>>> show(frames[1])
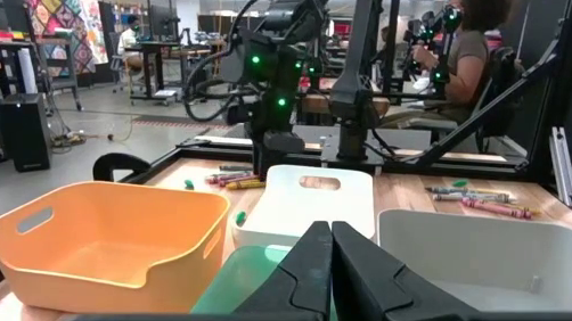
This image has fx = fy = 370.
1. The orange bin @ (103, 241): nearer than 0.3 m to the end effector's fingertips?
Nope
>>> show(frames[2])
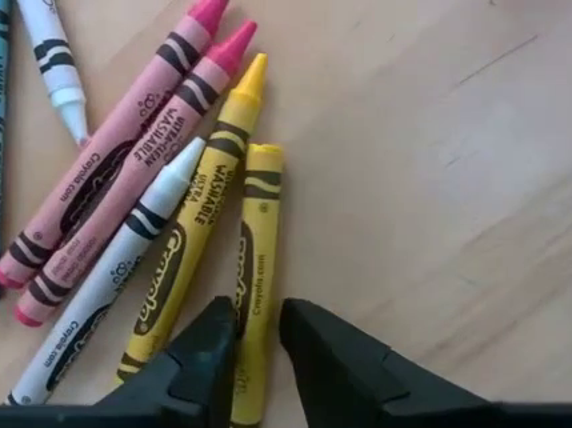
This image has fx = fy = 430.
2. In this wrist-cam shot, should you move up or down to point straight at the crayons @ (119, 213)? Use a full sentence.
To point straight at the crayons @ (119, 213), the robot's hand shifts in its camera picture up.
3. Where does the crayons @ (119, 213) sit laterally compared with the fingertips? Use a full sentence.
The TCP must translate sideways to align with the crayons @ (119, 213), by 0.036 m left.
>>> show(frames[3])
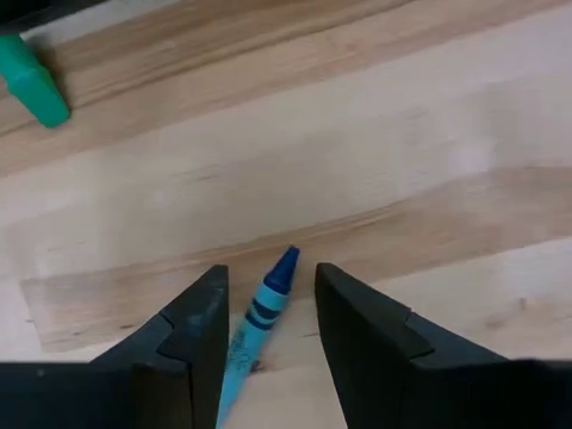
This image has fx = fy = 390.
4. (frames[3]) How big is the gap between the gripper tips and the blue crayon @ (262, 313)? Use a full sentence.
The separation between the fingertips and the blue crayon @ (262, 313) measures 0.010 m.
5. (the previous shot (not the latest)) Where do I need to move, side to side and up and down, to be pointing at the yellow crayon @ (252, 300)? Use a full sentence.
To aim the arm at the yellow crayon @ (252, 300), jog it 0.005 m left and 0.010 m up.
